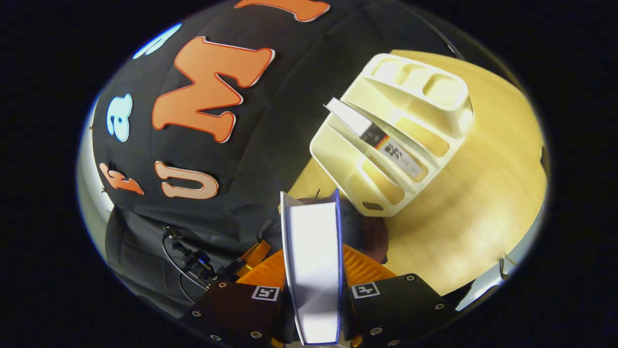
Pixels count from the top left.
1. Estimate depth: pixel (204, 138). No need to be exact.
Around 17 inches.
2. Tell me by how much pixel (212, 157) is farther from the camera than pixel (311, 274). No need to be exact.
Around 16 inches.
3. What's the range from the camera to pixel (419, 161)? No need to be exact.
Around 13 inches.
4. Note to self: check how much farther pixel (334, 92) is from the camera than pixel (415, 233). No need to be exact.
Around 8 inches.
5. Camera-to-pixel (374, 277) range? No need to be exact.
Around 3 inches.
